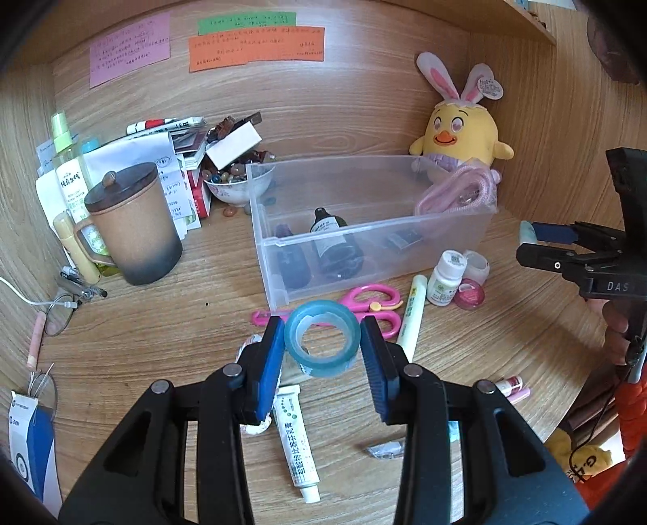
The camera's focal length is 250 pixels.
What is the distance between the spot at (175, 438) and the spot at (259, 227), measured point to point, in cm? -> 14.7cm
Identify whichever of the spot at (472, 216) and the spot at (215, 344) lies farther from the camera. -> the spot at (472, 216)
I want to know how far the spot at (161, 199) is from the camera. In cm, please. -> 21.0cm
